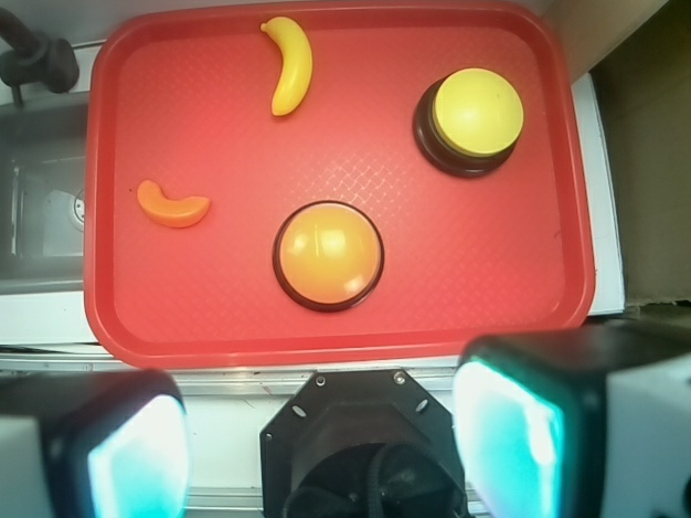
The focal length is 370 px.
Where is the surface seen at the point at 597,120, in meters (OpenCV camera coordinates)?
(0.240, -0.131, 0.337)

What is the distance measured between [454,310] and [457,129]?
0.472ft

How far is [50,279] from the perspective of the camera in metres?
0.29

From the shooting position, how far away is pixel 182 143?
0.979 ft

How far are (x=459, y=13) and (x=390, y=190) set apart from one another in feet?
0.57

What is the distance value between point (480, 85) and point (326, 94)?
0.13 m

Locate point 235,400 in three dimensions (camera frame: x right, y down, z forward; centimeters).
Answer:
(-8.9, 11.5, 28.8)

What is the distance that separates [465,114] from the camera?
11.22 inches

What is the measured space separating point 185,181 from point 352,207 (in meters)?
0.14

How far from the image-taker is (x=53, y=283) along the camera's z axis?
0.28 m

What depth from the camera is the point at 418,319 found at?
0.30m

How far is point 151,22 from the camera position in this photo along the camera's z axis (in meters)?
0.29

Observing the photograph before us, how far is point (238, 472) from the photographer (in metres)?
0.29

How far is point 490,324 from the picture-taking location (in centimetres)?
30.2

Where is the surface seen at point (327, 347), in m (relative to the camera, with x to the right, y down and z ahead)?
(-0.014, 0.069, 0.285)

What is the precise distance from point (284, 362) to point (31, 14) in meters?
0.37

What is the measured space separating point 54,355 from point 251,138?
9.73 inches

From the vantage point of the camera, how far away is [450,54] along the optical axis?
0.32m
